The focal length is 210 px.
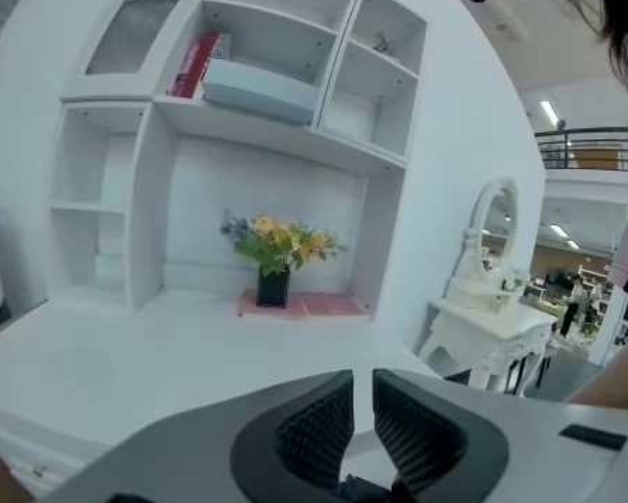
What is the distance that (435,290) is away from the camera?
1.038 metres

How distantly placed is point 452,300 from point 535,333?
0.581 m

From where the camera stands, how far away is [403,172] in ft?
1.984

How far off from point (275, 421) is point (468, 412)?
67 mm

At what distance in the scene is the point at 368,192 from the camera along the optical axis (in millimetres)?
802

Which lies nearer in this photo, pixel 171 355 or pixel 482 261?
pixel 171 355

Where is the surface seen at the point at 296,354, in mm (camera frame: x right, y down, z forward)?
(-44, 222, 438)

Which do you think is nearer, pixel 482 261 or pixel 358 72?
pixel 358 72

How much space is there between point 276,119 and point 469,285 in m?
1.198

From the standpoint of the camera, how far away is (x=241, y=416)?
6.4cm

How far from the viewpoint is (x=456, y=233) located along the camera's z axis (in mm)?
1010

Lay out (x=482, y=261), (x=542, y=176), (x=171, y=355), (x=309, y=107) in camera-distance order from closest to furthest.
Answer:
1. (x=171, y=355)
2. (x=309, y=107)
3. (x=482, y=261)
4. (x=542, y=176)

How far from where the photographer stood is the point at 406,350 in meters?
0.494

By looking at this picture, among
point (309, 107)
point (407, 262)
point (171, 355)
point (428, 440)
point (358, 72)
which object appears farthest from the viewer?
point (407, 262)

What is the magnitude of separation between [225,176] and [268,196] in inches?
6.02

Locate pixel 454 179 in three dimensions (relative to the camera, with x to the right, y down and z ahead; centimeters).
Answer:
(70.9, -39.4, 93.2)

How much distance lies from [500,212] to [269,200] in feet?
4.892

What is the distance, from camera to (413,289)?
0.983 m

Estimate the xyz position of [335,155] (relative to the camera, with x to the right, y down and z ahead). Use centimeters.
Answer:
(6.1, -30.4, 64.9)

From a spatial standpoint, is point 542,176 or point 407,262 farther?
point 542,176

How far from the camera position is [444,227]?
973 mm

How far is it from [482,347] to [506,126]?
1491mm

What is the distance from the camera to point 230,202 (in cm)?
70.5
